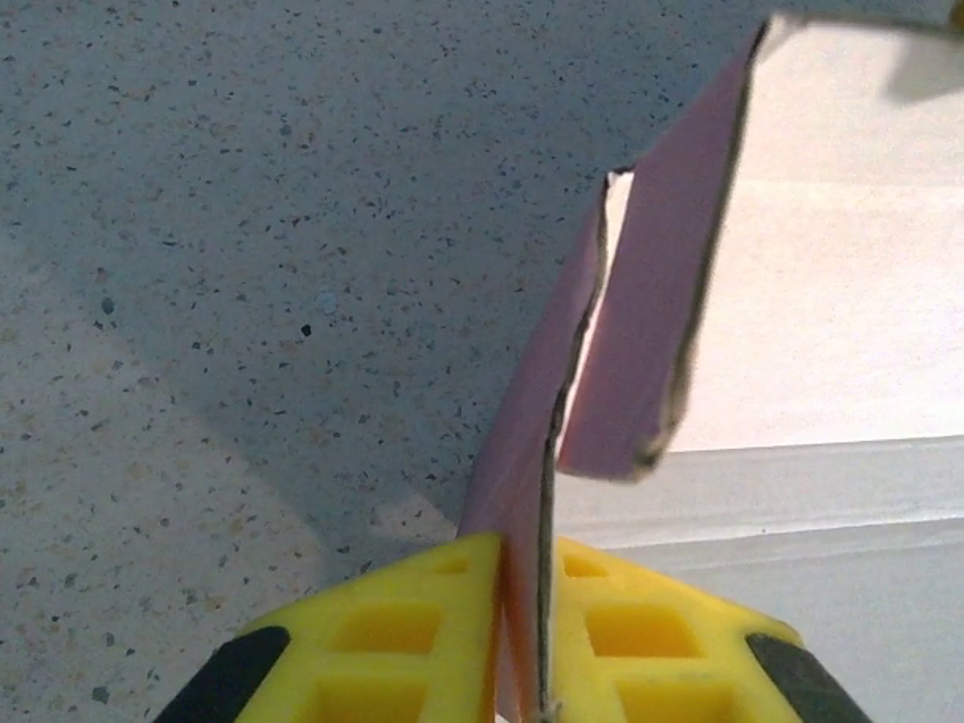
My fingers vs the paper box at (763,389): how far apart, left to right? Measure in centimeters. 7.0 cm right
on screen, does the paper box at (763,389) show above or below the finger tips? above
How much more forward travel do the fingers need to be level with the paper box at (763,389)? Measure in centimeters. approx. 8.3 cm
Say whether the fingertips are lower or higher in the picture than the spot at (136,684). higher
